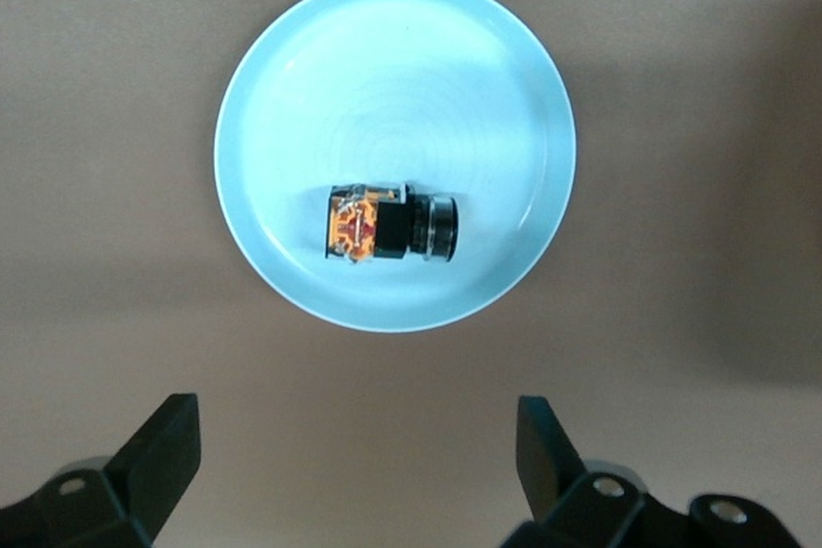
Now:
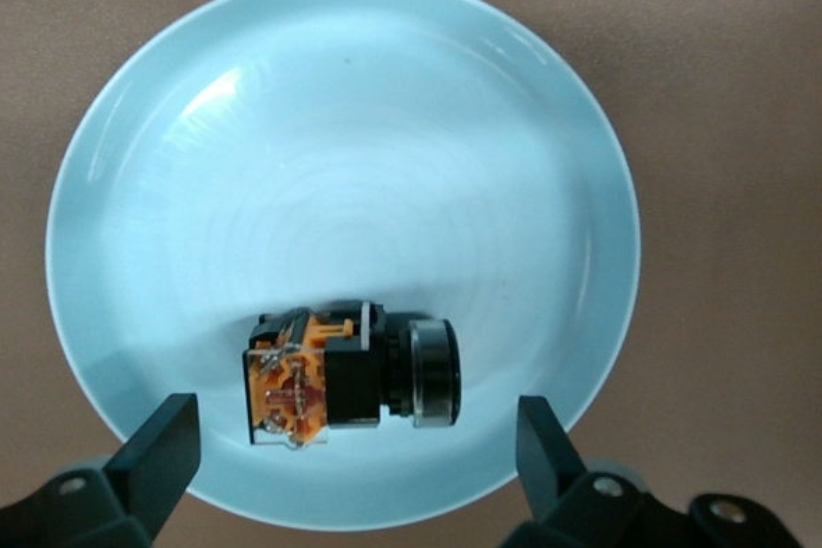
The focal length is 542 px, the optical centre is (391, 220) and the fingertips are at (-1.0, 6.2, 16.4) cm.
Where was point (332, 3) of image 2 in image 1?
out of view
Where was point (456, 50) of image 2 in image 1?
[475, 28]
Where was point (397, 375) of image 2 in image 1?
[420, 224]
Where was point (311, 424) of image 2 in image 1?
[363, 249]
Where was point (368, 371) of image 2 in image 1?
[403, 217]
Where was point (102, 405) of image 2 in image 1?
[235, 226]
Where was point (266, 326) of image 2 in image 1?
[339, 189]
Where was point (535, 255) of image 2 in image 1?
[510, 167]
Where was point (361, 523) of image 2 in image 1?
[384, 327]
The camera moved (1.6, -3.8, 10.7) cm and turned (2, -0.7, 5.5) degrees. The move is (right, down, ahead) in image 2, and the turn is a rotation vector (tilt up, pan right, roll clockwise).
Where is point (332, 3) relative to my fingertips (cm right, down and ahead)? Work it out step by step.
Match in image 1: out of view, so can't triangulate
Depth by eye ~ 15.6 cm
Right of the camera = (x - centre x) * depth / focal length = (332 - 391) * 15.6 / 542 = -1.7 cm
Down from the camera = (y - centre y) * depth / focal length = (3 - 220) * 15.6 / 542 = -6.2 cm
From the fingertips = (right, down, depth) - fingertips = (-1.7, -6.2, 15.6) - (-1.0, 6.2, 16.4) = (-0.7, -12.4, -0.8) cm
Between the fingers? no
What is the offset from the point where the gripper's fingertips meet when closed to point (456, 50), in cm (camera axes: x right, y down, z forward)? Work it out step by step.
Match in image 1: (475, 28)
Lens distortion: small
Corrected for the turn = (475, 28) rotated by (-2, 0.7, -5.5) degrees = (463, 41)
Parallax in y = 41 - 50 = -9 px, too small to triangulate
Depth by eye ~ 16.5 cm
Right of the camera = (x - centre x) * depth / focal length = (456 - 391) * 16.5 / 542 = 2.0 cm
Down from the camera = (y - centre y) * depth / focal length = (50 - 220) * 16.5 / 542 = -5.2 cm
From the fingertips = (right, down, depth) - fingertips = (2.0, -5.2, 16.5) - (-1.0, 6.2, 16.4) = (3.0, -11.4, 0.1) cm
Between the fingers? no
